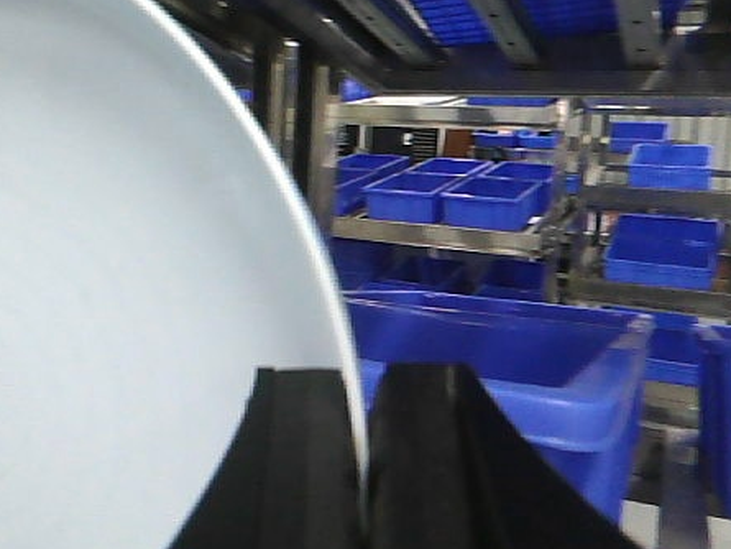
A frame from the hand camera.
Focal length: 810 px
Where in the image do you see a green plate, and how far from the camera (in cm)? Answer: Green plate not visible.
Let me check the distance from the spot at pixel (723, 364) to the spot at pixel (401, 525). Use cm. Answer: 77.3
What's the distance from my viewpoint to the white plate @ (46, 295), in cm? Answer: 15.2
